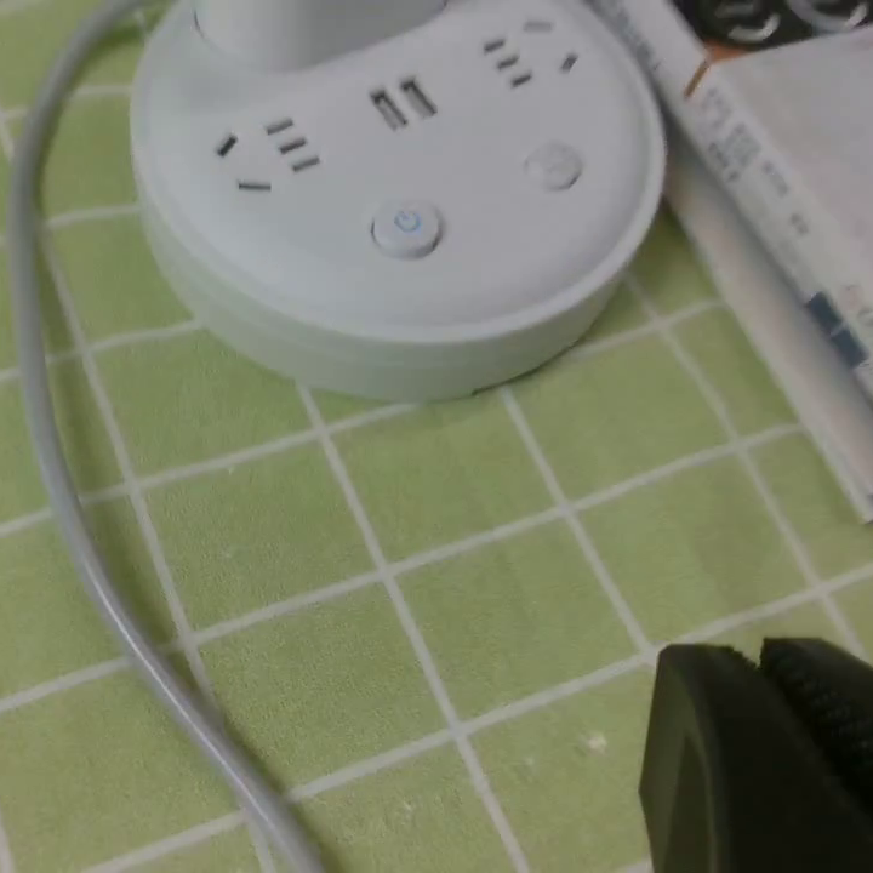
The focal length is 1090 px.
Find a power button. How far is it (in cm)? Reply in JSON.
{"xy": [406, 228], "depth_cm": 26.3}
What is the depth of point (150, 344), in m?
0.284
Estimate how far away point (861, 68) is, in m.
0.295
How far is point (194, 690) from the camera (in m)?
0.244
